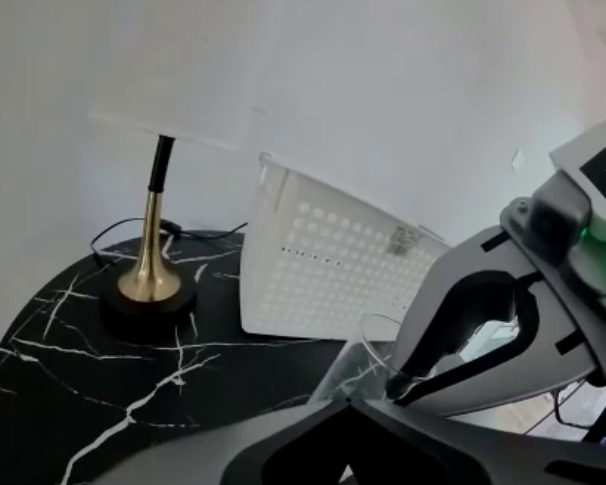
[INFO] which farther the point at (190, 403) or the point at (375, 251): The point at (375, 251)
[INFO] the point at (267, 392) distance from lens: 22 centimeters
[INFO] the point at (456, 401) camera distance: 7 centimeters
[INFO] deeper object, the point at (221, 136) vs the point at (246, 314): The point at (246, 314)
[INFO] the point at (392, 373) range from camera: 10 centimeters
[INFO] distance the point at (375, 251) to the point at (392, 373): 17 centimeters
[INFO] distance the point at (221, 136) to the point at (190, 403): 26 centimeters
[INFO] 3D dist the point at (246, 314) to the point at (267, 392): 10 centimeters
